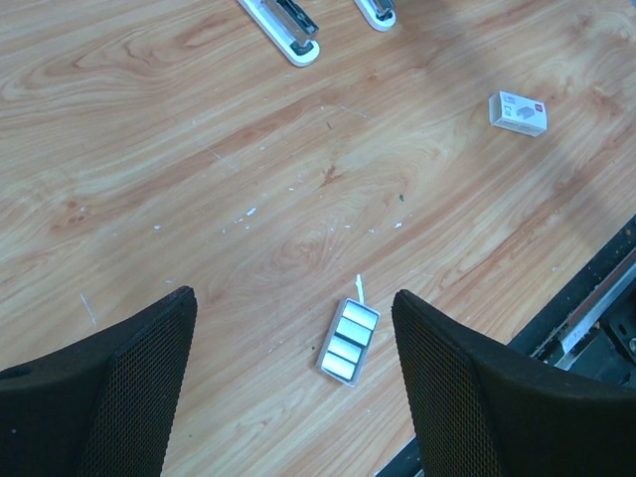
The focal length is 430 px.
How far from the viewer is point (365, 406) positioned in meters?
0.319

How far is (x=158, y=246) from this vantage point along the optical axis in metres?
0.298

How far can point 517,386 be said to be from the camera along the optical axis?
6.9 centimetres

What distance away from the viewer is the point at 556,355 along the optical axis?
1.283 ft

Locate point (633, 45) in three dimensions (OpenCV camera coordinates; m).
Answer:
(0.386, -0.237, 0.546)

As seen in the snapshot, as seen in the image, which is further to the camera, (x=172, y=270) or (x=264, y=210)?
(x=264, y=210)

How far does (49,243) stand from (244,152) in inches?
6.07

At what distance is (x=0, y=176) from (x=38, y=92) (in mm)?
67

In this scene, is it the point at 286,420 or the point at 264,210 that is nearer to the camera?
the point at 286,420

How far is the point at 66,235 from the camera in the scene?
0.916 ft

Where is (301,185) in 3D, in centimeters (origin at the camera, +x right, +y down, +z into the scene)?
(-1.4, -4.3, 34.7)

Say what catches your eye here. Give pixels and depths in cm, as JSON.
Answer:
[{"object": "staples", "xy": [349, 342], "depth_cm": 31.9}]

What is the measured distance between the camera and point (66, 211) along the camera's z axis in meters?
0.283

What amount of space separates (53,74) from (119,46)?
2.13 inches

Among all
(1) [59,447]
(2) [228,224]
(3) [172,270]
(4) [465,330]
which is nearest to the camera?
(1) [59,447]

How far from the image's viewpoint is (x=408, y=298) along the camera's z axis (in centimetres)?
13.6

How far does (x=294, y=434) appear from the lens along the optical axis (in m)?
0.297

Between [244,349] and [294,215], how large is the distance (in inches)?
4.29
